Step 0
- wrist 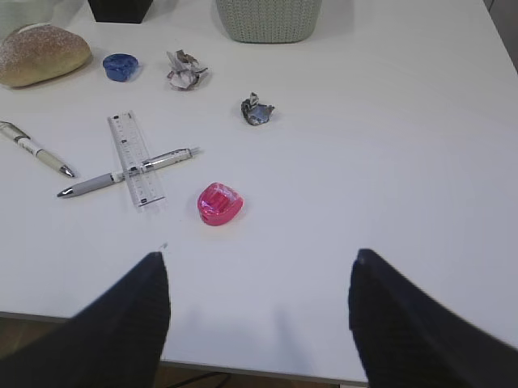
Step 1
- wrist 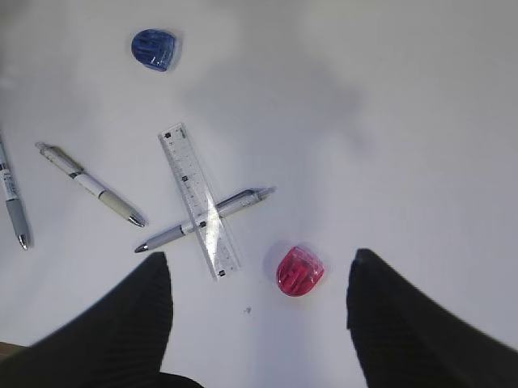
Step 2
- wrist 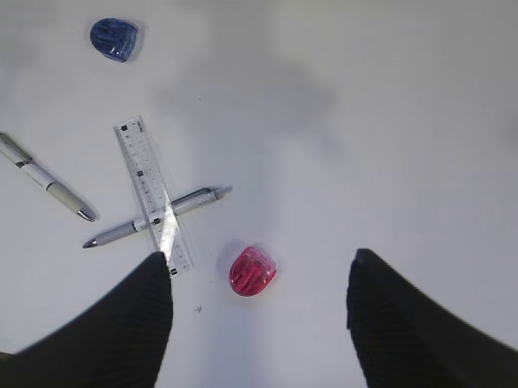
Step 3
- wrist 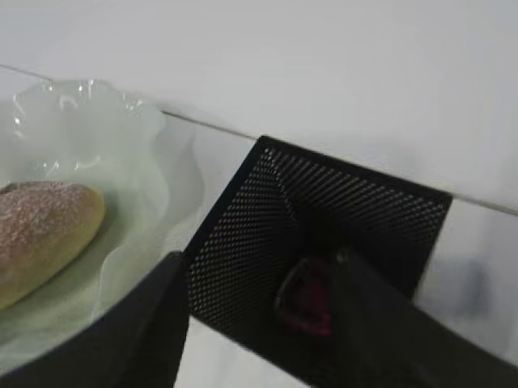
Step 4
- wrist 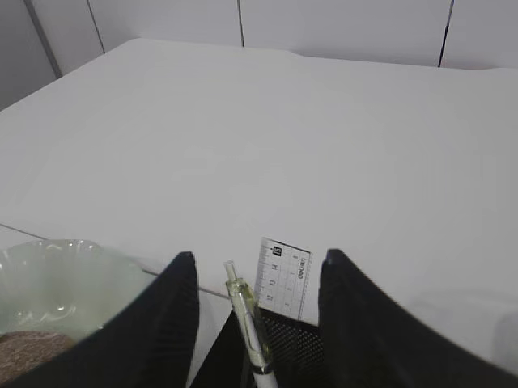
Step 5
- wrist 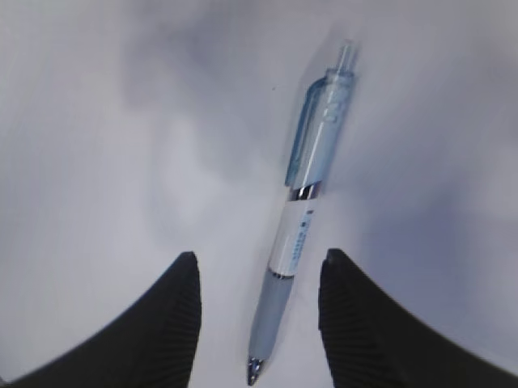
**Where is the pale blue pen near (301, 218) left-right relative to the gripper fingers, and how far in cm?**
1.9 cm right

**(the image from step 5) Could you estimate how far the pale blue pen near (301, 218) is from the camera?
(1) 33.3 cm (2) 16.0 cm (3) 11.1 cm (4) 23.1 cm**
(2) 16.0 cm

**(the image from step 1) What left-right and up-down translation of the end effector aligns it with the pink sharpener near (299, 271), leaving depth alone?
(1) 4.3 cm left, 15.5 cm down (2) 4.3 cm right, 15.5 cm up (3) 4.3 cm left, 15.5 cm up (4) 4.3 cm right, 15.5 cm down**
(4) 4.3 cm right, 15.5 cm down

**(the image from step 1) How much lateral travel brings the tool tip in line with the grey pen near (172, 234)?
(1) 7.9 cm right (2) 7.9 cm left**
(2) 7.9 cm left

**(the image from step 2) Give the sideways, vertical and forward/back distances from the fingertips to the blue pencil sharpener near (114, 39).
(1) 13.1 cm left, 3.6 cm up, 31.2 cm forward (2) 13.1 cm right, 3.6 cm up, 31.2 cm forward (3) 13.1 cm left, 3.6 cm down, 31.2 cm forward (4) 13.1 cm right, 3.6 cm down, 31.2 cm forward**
(1) 13.1 cm left, 3.6 cm up, 31.2 cm forward

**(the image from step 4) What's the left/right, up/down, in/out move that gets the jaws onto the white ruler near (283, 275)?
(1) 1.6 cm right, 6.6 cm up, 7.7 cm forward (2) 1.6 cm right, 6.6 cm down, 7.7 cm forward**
(2) 1.6 cm right, 6.6 cm down, 7.7 cm forward

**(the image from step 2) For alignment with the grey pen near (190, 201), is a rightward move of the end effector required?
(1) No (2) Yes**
(1) No

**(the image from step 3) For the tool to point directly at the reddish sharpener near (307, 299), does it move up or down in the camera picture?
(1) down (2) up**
(1) down

